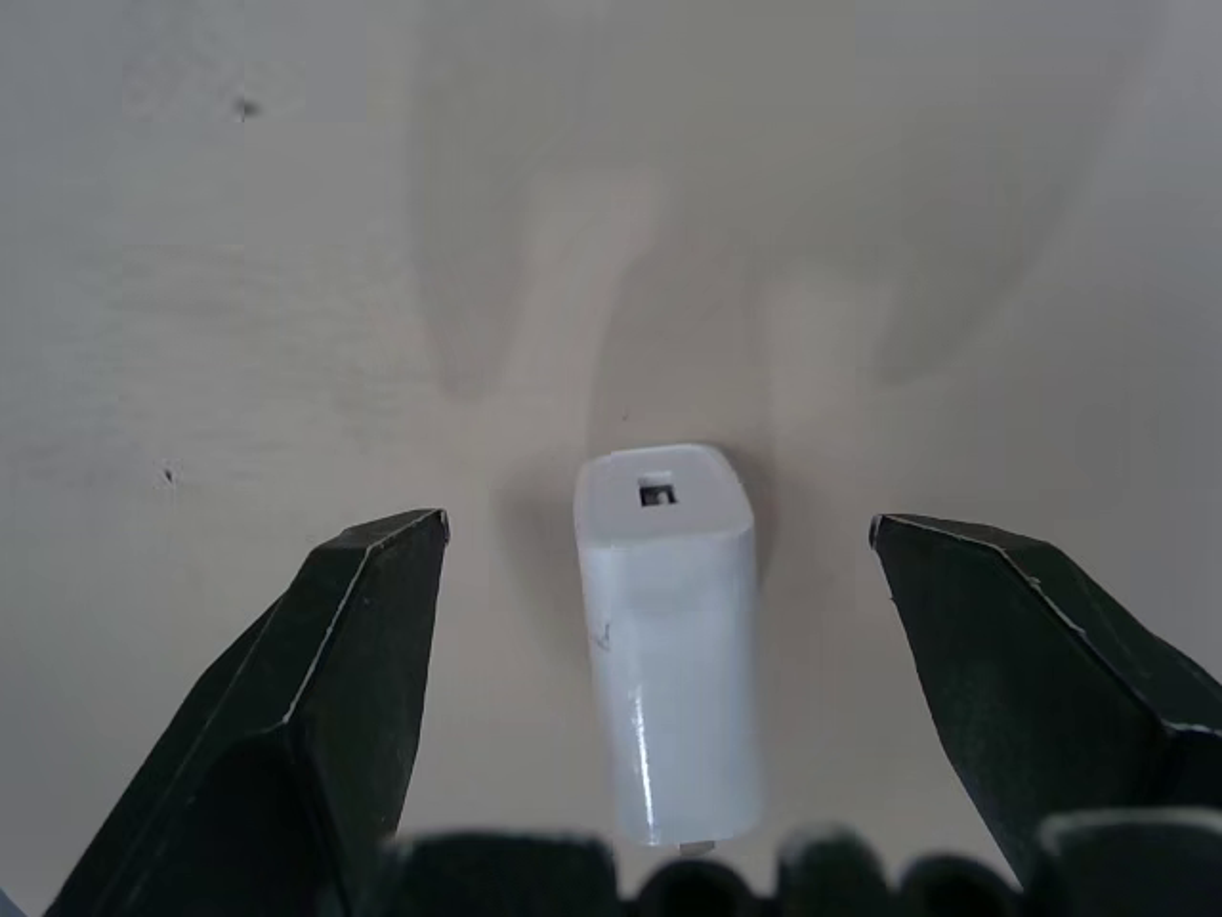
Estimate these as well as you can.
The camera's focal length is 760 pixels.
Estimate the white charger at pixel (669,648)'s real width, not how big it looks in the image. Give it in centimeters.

2 centimeters

